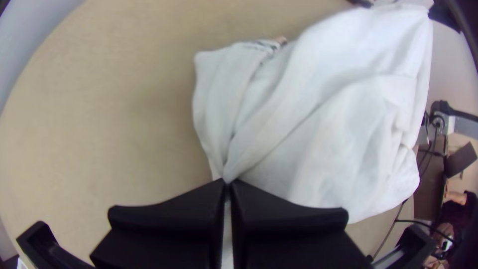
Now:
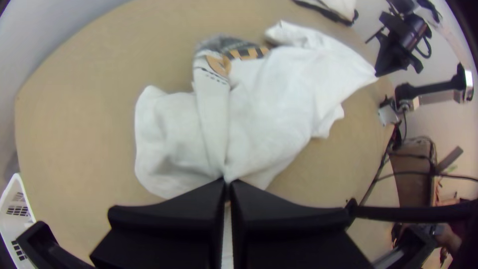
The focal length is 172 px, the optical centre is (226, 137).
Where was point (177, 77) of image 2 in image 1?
[115, 183]
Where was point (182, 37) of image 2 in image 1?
[108, 89]
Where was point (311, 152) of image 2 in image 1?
hidden
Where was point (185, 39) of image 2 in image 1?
[113, 91]
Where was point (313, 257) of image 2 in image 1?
on the gripper
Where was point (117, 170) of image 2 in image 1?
out of view
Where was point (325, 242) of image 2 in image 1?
on the gripper
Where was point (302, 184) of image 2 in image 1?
out of view
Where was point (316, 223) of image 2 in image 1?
on the gripper
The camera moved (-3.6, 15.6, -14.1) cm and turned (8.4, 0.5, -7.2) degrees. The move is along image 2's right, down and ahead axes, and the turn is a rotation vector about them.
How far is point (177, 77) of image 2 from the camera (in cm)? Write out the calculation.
In image 1: (115, 183)
Lens distortion: too large to triangulate
Depth by eye ≈ 27.7 cm
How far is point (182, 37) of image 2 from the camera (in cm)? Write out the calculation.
In image 1: (108, 89)
Lens distortion: too large to triangulate
Depth by eye ≈ 29.8 cm
